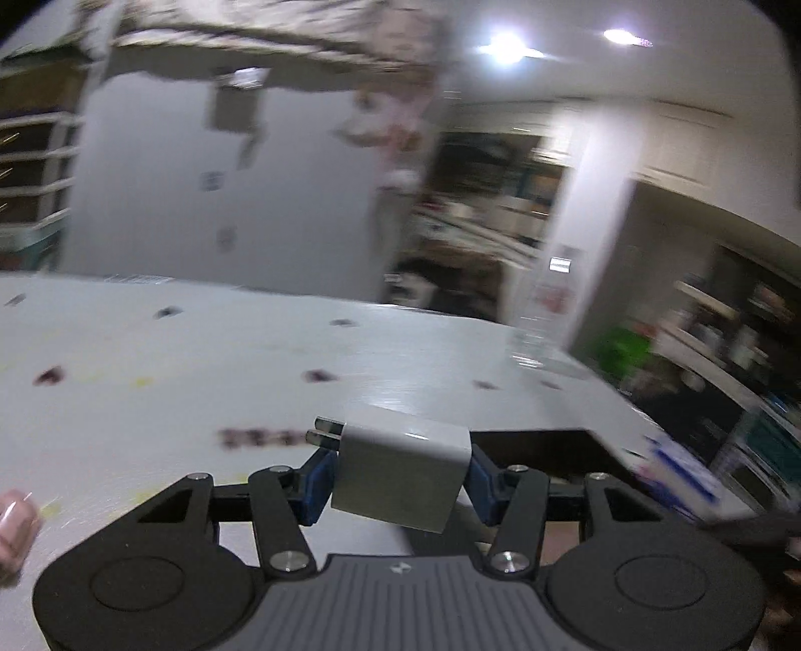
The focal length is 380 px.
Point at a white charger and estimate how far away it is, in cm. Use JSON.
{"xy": [401, 471], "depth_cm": 12.5}
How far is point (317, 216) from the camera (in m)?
1.087
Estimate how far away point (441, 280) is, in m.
1.282
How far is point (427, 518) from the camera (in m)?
0.130
